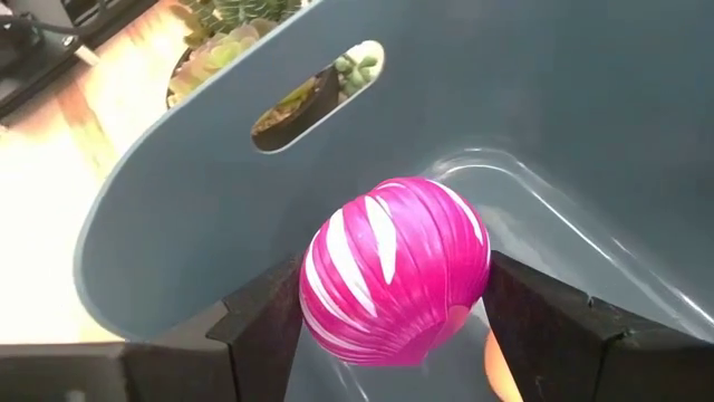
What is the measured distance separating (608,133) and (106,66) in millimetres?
390

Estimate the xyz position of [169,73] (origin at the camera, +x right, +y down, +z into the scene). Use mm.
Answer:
(-160, -110, 304)

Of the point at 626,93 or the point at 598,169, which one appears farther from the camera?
the point at 598,169

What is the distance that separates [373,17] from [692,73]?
0.102 m

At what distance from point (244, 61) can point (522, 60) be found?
0.111 metres

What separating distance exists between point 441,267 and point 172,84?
0.169 meters

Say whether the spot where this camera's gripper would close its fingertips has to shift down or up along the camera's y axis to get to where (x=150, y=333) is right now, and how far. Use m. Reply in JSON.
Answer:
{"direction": "down", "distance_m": 0.021}

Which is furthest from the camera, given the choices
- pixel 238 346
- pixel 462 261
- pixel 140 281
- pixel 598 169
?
pixel 598 169

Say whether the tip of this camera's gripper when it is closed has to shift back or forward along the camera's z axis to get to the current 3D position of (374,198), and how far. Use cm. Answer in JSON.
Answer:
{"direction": "back", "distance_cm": 2.0}

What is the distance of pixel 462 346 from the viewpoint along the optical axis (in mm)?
171

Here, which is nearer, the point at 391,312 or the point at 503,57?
the point at 391,312

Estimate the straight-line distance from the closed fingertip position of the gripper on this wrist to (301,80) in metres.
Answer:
0.071

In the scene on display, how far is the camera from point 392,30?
0.438 ft

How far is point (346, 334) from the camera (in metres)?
0.084

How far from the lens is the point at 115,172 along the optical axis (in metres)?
0.106

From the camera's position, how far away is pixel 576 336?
0.212 feet

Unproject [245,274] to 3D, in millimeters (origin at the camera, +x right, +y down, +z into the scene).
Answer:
(-48, 31, 156)

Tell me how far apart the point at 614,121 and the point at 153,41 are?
0.357m

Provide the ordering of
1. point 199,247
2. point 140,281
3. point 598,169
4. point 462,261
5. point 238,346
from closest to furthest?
point 238,346
point 462,261
point 140,281
point 199,247
point 598,169

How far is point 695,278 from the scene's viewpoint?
0.498 feet

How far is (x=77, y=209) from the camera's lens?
27.2 centimetres

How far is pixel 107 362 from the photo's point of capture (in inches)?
1.39

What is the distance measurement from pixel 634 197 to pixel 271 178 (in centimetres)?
15.4

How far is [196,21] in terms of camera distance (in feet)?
0.645

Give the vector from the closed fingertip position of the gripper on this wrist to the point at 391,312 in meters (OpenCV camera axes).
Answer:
(-0.003, 0.005, -0.029)

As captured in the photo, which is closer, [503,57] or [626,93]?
[626,93]

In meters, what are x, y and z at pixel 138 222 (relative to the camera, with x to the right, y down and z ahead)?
(-0.069, 0.006, 0.113)
